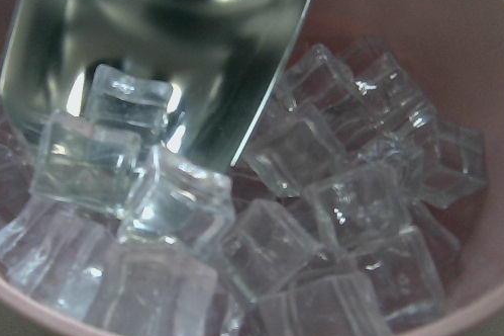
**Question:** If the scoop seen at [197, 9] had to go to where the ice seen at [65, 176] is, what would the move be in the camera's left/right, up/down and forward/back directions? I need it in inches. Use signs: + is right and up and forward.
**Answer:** [-1.8, -2.7, -1.2]

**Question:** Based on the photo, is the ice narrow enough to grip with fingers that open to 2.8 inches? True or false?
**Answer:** true

